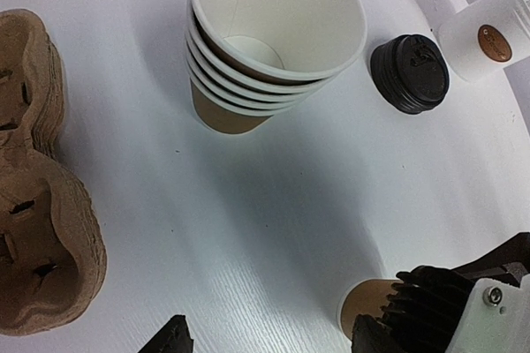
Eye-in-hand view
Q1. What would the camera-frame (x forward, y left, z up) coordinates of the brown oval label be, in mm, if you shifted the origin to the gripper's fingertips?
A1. (195, -282, 223)

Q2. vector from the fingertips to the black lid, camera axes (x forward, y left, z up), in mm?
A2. (188, -143, 166)

